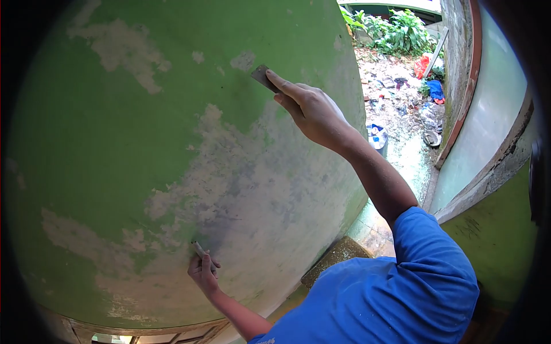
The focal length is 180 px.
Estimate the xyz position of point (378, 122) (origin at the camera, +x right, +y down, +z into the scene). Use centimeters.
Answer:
(137.5, -76.8, 192.7)

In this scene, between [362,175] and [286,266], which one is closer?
[362,175]

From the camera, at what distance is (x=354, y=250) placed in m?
1.224

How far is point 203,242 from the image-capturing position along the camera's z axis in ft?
1.256

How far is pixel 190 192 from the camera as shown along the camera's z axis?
0.306m

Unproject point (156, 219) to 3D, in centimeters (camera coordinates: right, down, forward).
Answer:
(-22.0, 7.2, 27.2)

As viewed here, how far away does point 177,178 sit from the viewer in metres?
0.272

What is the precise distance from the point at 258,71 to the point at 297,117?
0.341 ft

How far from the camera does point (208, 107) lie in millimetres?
252

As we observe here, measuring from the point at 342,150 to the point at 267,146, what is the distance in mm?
180

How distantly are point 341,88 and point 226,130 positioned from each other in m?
0.377

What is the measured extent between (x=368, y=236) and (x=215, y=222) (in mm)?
1583

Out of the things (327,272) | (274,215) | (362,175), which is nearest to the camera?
(362,175)

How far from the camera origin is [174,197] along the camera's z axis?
0.283 m

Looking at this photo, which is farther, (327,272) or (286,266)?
(286,266)

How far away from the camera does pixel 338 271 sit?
15.54 inches

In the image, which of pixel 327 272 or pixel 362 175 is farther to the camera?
pixel 327 272

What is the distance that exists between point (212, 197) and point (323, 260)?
4.083 ft

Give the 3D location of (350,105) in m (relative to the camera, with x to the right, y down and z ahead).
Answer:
(0.269, -0.266, 0.537)

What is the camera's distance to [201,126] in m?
0.262

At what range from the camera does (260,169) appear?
40.1 centimetres

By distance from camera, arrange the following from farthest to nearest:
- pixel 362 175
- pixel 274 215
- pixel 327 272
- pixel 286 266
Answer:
pixel 286 266 > pixel 274 215 > pixel 327 272 > pixel 362 175

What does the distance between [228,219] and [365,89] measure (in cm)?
285.7
